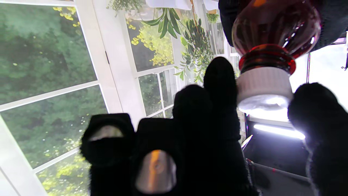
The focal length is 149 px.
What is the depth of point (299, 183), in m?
2.150
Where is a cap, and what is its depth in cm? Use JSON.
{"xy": [263, 84], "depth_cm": 10.3}
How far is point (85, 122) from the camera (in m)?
0.432
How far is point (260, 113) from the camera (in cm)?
11.5
